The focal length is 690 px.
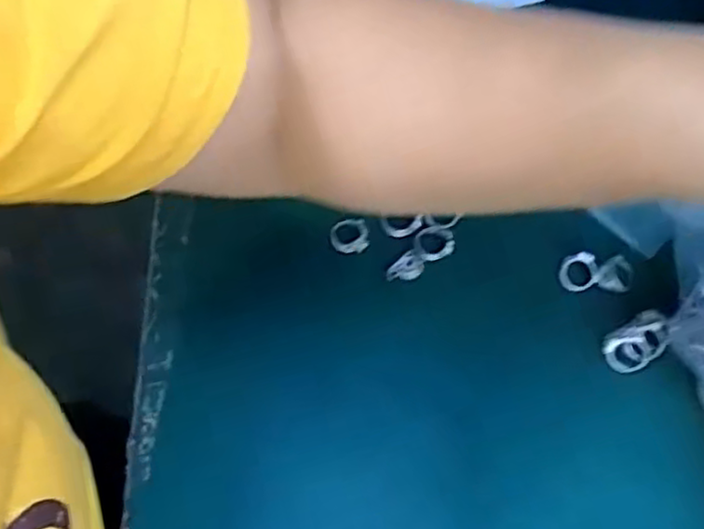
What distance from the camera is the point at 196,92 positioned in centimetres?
21.4

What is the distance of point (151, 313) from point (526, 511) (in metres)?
0.232

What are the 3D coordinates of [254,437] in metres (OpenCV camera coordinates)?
(-0.053, 0.094, 0.376)

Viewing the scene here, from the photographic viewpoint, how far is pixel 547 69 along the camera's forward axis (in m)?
0.209

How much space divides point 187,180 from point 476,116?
11.9cm

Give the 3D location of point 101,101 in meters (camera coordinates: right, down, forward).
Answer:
(-0.070, -0.046, 0.195)

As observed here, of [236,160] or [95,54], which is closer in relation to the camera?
[95,54]

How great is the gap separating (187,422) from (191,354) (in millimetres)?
37

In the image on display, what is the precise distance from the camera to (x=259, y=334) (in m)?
0.396

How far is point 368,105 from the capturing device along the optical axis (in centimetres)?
23.8

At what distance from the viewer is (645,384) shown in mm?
389

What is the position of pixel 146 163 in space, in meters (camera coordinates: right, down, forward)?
(-0.066, -0.032, 0.222)

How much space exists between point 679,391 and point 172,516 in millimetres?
280

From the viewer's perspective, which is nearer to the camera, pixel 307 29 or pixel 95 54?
pixel 95 54

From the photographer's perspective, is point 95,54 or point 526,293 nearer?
point 95,54

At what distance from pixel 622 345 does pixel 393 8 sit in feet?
0.777

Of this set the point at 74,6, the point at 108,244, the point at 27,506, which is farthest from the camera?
the point at 108,244

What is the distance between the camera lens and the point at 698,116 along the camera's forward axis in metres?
0.193

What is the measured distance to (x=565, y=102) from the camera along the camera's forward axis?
0.676 feet

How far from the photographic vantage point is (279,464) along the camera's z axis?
373 millimetres

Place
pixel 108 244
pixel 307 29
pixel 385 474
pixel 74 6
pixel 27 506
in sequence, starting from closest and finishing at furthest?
pixel 74 6 → pixel 27 506 → pixel 307 29 → pixel 385 474 → pixel 108 244

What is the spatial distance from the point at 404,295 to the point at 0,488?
245mm

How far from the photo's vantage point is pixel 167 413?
14.61 inches
